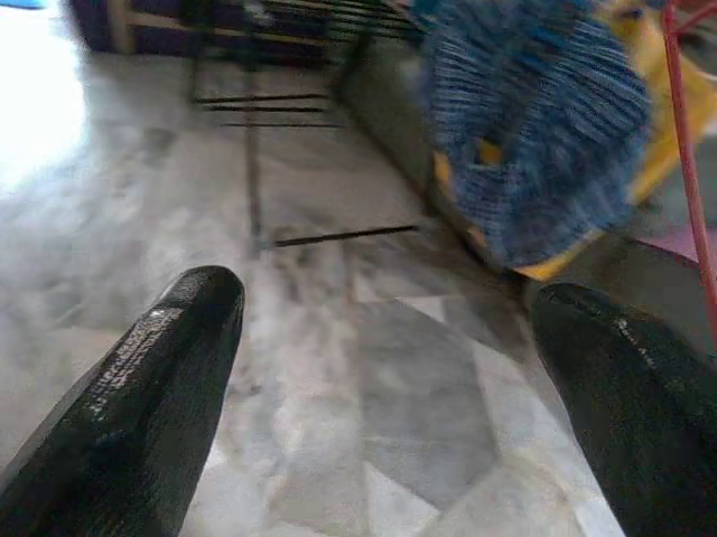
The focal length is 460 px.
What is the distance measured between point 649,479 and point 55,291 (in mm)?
1135

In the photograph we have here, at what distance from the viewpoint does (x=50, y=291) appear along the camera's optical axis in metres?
0.961

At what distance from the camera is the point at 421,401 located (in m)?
1.002

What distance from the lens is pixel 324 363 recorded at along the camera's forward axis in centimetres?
100.7

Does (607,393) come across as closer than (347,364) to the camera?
Yes

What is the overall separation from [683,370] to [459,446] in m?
0.964

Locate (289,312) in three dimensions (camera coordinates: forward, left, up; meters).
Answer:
(1.081, 0.171, -0.102)

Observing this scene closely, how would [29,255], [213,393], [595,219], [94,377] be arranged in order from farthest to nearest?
[29,255]
[595,219]
[213,393]
[94,377]

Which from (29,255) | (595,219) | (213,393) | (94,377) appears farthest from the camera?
(29,255)

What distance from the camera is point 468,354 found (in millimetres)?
1136

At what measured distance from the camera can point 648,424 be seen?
0.217 ft

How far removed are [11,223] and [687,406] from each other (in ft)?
4.381

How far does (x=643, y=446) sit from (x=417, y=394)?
0.979 m

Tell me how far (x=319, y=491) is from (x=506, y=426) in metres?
0.448

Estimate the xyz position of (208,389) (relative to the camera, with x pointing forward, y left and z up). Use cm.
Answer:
(7.8, 2.6, -2.1)

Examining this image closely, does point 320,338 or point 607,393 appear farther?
point 320,338

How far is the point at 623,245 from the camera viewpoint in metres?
0.944

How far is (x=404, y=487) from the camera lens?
0.860 metres

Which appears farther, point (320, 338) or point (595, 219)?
point (320, 338)

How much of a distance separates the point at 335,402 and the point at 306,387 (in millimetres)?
68

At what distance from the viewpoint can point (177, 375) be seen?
6.5cm

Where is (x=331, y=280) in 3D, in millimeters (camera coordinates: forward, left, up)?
(1196, 81, -28)

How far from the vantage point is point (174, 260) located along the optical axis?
111.0cm
